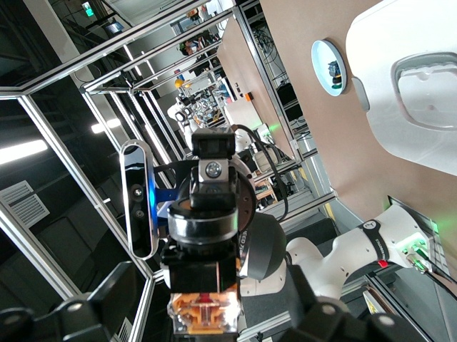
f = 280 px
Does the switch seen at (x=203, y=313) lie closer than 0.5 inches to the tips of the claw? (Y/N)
N
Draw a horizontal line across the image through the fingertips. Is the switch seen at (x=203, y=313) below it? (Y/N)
Y
